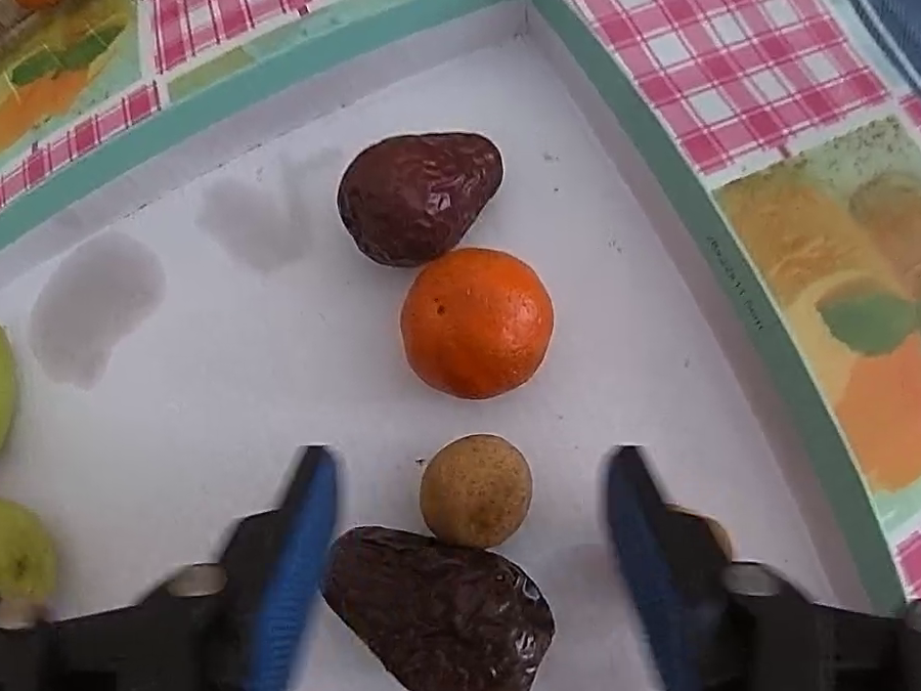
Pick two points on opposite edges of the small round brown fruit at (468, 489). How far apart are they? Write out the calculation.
Physical size ≈ 2.5 cm
Endpoints: (420, 484), (531, 496)
Size in pixels = √((531 − 420)² + (496 − 484)²) = 112 px
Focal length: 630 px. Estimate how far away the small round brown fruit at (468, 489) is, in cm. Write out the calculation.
Distance = focal length × physical size ÷ size in pixels = 630 × 2.5 ÷ 112 = 14.1 cm
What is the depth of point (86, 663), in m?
0.062
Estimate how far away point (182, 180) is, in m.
0.192
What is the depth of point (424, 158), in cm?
15.2
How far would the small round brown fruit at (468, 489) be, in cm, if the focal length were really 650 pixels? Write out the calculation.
Distance = focal length × physical size ÷ size in pixels = 650 × 2.5 ÷ 112 = 14.5 cm
